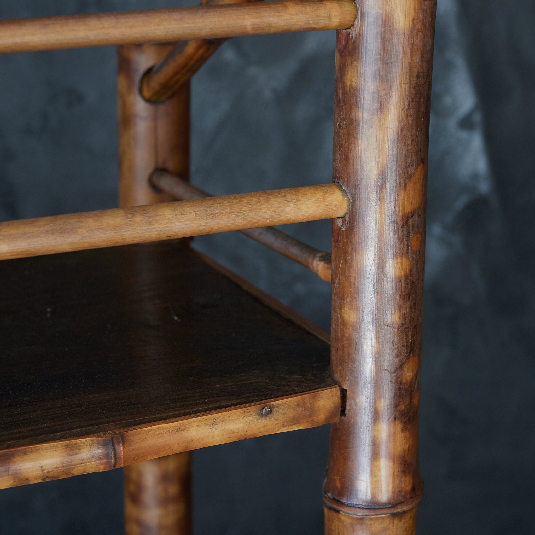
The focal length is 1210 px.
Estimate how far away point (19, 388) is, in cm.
47.9
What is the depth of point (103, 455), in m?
0.438
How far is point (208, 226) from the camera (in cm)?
43.6
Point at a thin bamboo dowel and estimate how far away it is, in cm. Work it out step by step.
Pixel: (257, 235)
Edge pixels: (153, 174), (329, 270)
Size in pixels = sqrt((329 - 153)^2 + (270 - 174)^2) = 200 px
Real size ≈ 9.0 cm
Distance = focal length * real size / size in pixels = 1210 * 9.0 / 200 = 54.5 cm
